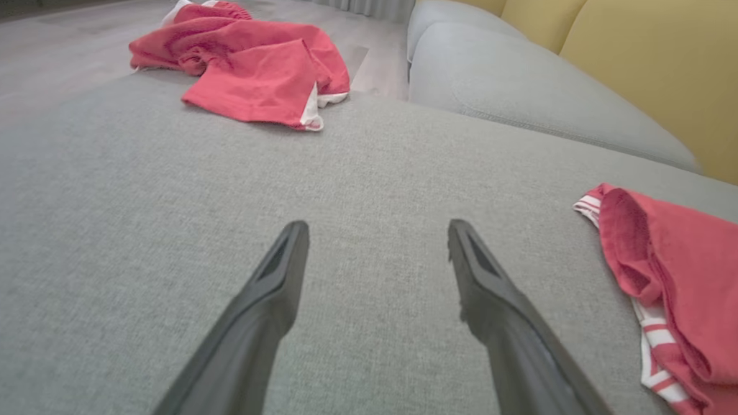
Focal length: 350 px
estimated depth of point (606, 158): 16.7 inches.
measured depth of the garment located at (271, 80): 13.8 inches.
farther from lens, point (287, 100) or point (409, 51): Point (409, 51).
